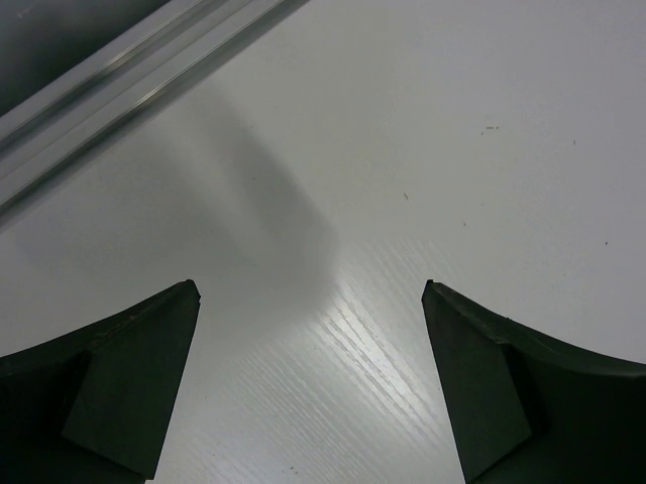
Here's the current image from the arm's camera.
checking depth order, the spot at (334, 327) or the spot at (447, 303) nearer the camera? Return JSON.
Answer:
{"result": "spot at (447, 303)"}
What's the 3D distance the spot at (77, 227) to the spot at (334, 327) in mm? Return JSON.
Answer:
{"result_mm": 148}
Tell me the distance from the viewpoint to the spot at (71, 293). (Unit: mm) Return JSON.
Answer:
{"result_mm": 202}
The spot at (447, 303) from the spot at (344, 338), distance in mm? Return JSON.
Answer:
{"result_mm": 119}
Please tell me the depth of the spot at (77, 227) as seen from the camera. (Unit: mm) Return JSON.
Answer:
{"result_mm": 201}
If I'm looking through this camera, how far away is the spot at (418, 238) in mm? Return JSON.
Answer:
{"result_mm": 240}
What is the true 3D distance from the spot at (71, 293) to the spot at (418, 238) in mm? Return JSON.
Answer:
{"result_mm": 193}
